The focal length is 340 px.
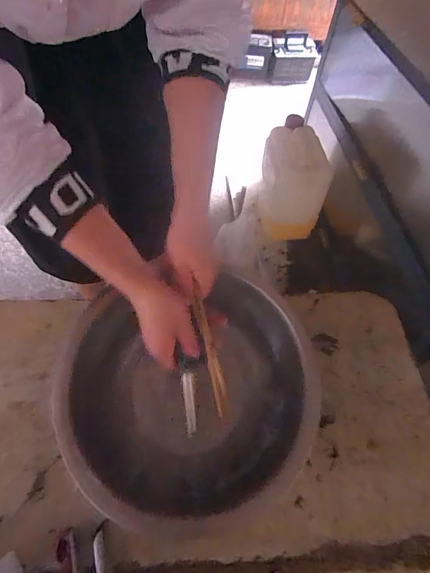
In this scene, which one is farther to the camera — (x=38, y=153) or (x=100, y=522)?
(x=100, y=522)

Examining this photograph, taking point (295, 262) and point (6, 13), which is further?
point (295, 262)

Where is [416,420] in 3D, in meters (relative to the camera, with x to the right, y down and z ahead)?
(0.284, 0.181, 0.523)

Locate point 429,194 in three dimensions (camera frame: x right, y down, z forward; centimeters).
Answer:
(60.2, -26.7, 93.9)

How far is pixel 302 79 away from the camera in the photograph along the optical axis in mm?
1686

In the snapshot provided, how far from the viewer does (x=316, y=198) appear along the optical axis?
3.499 feet

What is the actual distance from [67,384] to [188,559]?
0.247 meters

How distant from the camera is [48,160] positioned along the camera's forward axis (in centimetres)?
32.0

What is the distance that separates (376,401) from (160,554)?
0.345 meters

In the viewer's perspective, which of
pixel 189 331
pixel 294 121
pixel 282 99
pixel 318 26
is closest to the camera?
pixel 189 331

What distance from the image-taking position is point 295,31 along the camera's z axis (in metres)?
1.564

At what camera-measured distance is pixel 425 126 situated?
96.5 centimetres

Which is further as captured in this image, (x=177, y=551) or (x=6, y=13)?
(x=177, y=551)

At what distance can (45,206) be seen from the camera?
1.087 feet

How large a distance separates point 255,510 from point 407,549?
18.2 cm

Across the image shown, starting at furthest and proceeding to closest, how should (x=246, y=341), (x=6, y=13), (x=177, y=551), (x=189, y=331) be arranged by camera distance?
(x=246, y=341), (x=177, y=551), (x=189, y=331), (x=6, y=13)

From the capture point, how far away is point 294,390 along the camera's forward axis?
462 mm

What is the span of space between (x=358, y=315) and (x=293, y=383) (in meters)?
0.207

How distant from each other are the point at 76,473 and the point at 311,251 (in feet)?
3.225

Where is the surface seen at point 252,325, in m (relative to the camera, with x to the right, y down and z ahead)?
(0.058, 0.055, 0.546)

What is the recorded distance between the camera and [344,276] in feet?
3.502

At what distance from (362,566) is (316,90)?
120.0 centimetres

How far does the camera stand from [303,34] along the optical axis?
1.570 m
